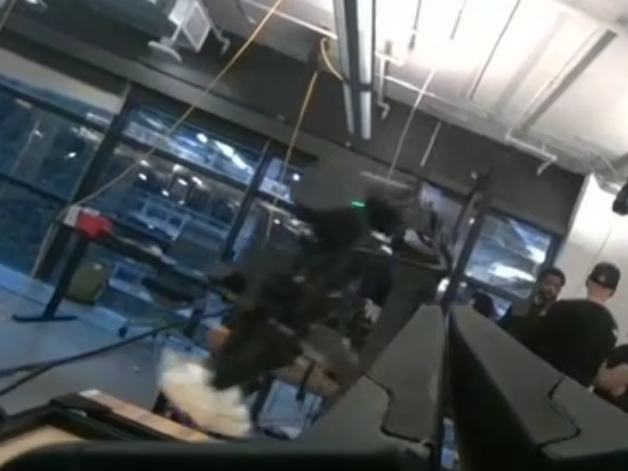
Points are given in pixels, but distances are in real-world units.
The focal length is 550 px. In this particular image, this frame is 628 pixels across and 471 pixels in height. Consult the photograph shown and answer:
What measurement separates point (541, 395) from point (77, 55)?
550.1cm

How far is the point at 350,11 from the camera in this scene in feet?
8.37

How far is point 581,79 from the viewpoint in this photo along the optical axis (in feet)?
10.35

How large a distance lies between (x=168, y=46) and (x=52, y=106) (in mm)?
1113

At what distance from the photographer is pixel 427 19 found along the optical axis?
10.832 feet

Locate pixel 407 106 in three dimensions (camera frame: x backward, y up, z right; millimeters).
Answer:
(-4483, 1059, 771)

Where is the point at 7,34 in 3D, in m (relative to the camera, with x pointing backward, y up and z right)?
(-5.068, 1.684, -2.532)

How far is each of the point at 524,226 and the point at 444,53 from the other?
1.56 meters

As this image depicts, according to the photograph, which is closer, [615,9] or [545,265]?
[615,9]

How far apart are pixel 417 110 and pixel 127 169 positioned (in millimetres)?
2429

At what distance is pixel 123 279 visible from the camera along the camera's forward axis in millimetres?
4706

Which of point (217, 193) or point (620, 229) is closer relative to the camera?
point (620, 229)

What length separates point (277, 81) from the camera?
468.2 cm

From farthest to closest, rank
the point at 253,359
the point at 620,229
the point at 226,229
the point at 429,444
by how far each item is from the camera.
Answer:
the point at 226,229 → the point at 620,229 → the point at 253,359 → the point at 429,444

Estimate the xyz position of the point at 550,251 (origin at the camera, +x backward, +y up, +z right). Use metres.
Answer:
(-4.187, -0.132, 1.887)

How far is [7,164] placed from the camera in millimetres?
4987

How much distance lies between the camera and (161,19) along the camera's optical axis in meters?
4.31

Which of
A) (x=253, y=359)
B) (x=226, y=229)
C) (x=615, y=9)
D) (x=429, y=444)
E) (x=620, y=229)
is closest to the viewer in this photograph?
(x=429, y=444)

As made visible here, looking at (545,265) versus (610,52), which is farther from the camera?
(545,265)

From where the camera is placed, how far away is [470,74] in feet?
12.00

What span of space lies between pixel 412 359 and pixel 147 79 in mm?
5148

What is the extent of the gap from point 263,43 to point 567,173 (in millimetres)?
2719

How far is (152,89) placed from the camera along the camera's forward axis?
486.0cm
